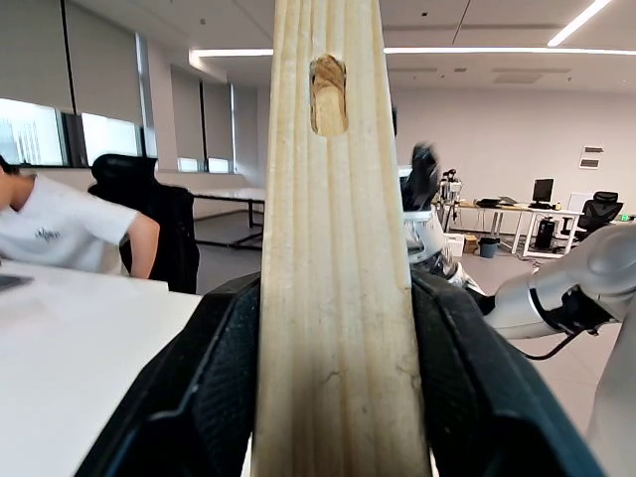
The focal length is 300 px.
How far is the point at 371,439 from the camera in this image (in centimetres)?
6.6

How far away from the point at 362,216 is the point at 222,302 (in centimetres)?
4.3

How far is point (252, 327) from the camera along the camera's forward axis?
2.91 inches

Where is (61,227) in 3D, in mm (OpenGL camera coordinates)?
(-780, 91, -884)

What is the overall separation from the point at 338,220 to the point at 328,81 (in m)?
0.051

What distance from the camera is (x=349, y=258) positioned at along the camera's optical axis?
0.263 ft

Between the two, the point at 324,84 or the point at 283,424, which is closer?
the point at 283,424

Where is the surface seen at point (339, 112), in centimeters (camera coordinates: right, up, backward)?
(0.4, 4.7, -9.7)

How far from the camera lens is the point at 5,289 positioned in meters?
0.739

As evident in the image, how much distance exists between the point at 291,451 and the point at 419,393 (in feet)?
0.102

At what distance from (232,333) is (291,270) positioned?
2.3 centimetres

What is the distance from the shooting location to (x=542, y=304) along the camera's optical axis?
0.346m

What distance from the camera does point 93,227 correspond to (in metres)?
0.898

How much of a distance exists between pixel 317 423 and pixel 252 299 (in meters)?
0.032

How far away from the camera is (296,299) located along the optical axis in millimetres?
77

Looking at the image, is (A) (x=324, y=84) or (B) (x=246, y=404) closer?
(B) (x=246, y=404)

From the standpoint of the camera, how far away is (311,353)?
72 millimetres

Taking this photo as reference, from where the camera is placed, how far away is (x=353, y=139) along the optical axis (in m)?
0.091

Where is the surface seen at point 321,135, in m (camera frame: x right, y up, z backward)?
(-0.002, 0.038, -0.093)

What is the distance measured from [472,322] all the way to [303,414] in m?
0.042

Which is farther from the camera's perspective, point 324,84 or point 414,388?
point 324,84
